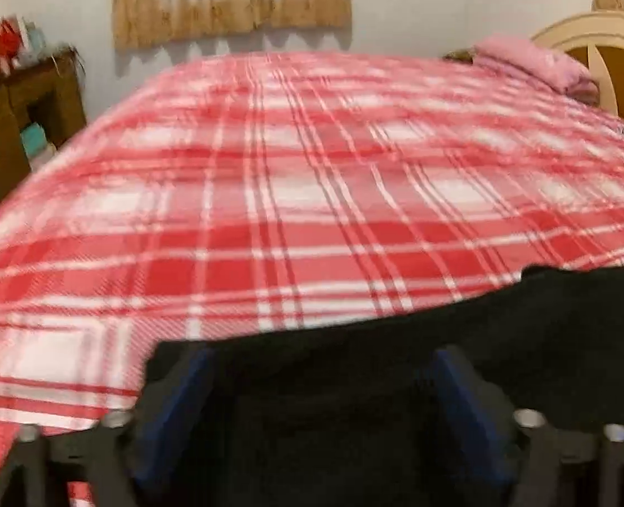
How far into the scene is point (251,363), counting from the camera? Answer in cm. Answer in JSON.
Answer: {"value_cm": 14.3}
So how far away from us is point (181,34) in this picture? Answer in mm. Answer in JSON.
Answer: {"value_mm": 1694}
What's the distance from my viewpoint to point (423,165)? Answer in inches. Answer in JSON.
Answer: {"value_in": 14.3}
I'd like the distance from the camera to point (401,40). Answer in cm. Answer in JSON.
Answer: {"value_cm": 199.0}
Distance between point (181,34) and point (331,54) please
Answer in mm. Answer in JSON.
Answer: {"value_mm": 1187}
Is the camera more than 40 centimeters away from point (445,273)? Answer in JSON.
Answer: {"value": false}
